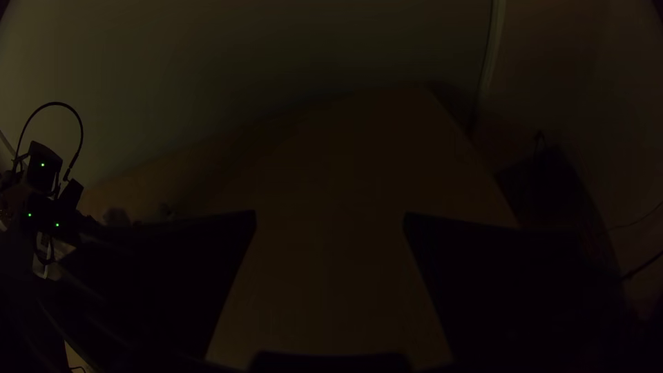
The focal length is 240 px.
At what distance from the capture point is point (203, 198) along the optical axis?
0.395 meters

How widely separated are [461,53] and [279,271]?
0.630 m

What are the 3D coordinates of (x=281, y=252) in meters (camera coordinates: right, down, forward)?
(-0.068, 0.133, 0.309)

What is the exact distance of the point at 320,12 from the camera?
0.383 metres

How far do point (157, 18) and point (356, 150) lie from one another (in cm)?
45.4

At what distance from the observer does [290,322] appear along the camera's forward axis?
24.5 cm

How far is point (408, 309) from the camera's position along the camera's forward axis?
23.3 centimetres

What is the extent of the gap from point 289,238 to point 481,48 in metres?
0.653

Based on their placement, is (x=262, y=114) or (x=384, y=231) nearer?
(x=384, y=231)

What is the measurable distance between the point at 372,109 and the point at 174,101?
431mm

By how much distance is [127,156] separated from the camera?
494 mm

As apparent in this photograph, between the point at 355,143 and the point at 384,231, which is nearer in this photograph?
the point at 384,231

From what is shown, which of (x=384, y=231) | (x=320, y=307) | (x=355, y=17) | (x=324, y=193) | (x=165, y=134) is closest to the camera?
(x=320, y=307)

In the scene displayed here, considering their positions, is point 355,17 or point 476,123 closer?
point 355,17

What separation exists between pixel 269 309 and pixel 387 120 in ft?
1.200

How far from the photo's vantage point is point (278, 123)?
47.9 centimetres

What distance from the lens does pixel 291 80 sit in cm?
47.8

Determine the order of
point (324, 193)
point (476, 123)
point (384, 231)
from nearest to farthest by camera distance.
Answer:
point (384, 231)
point (324, 193)
point (476, 123)

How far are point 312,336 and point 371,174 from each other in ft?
0.820

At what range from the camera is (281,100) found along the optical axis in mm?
509

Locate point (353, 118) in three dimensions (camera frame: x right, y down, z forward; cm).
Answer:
(4.4, -7.5, 44.7)

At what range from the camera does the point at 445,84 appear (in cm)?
57.6

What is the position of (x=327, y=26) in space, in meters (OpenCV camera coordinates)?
(-0.006, -0.252, 0.407)
